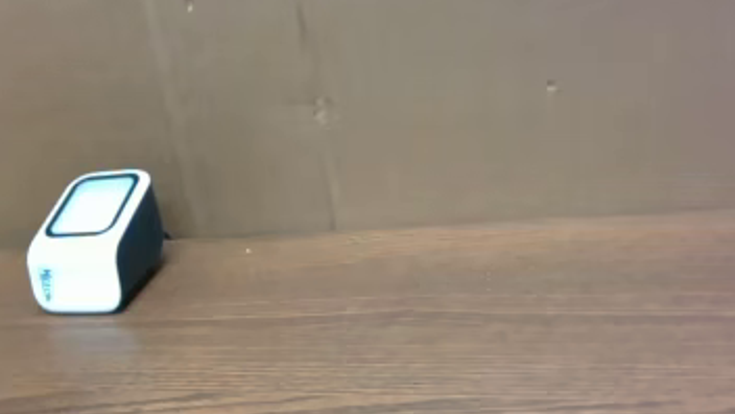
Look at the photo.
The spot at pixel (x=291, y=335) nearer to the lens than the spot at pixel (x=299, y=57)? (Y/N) Y
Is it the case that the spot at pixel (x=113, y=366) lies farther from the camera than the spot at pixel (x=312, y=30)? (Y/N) N
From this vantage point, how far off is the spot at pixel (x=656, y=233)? approximately 56.9 centimeters
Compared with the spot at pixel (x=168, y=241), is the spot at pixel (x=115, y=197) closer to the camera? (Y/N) Y
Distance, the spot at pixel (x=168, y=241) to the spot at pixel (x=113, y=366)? approximately 23.4 centimeters
